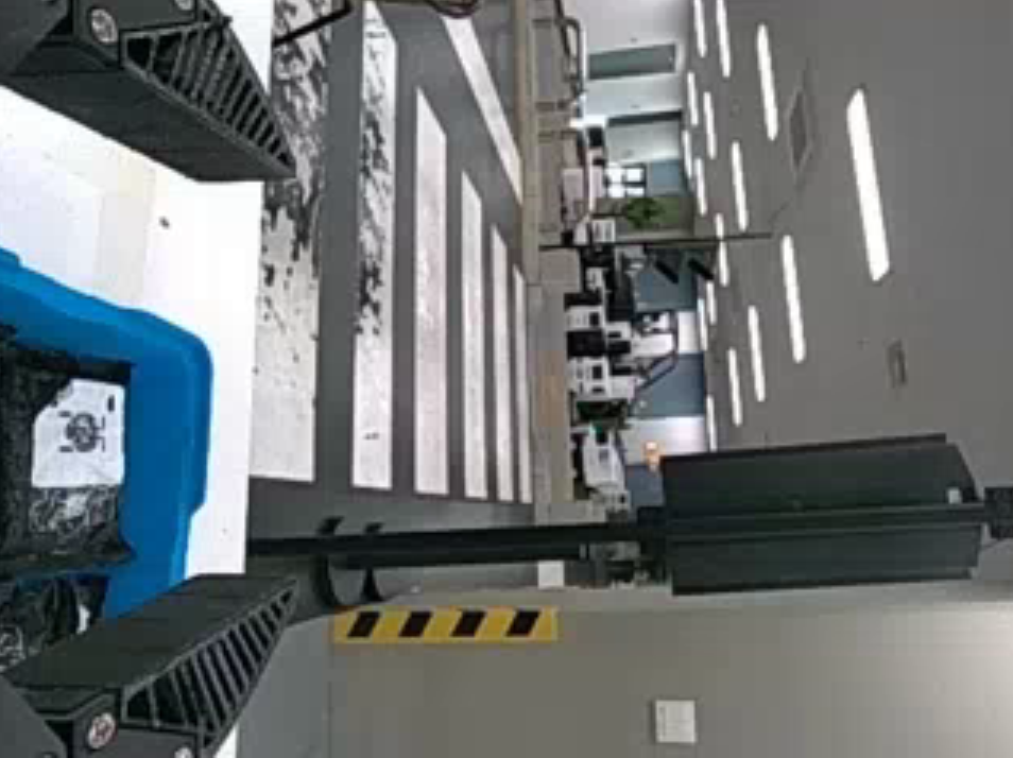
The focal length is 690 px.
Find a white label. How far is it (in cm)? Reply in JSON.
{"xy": [81, 421], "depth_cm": 42.3}
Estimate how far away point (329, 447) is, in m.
2.520
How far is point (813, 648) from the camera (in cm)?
214.5
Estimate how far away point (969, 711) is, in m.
2.035
